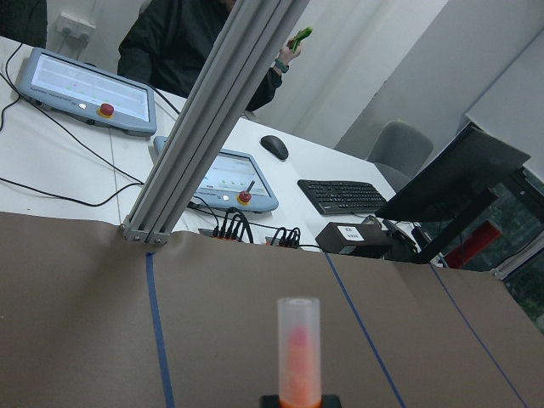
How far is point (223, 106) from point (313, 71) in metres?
2.299

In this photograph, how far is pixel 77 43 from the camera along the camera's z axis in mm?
2158

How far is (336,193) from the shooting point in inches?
51.79

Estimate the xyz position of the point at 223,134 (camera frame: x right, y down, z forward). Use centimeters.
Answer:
(-6.2, -9.0, 50.2)

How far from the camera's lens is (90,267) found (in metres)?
0.519

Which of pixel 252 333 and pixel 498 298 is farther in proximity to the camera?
pixel 498 298

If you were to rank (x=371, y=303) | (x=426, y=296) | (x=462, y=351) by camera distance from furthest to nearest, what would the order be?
(x=426, y=296)
(x=462, y=351)
(x=371, y=303)

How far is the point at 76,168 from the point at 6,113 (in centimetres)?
18.2

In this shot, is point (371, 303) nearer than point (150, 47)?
Yes

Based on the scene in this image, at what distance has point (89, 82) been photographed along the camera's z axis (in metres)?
0.971

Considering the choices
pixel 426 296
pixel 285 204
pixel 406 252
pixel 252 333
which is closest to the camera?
pixel 252 333

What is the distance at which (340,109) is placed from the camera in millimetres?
2494

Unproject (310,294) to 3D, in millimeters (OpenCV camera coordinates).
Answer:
(71, 162, 721)

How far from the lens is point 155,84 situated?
4.903ft

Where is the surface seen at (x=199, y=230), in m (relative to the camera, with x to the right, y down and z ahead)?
(-0.153, 0.053, 0.833)

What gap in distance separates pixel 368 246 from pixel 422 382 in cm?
41.4

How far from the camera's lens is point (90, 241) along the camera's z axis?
21.48 inches

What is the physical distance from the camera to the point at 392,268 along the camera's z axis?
3.147 ft

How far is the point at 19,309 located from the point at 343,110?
2.281 m

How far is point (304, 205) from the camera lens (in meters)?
1.175

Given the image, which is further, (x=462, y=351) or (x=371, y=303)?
(x=462, y=351)

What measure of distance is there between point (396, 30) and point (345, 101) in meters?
0.484

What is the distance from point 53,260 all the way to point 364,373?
500mm
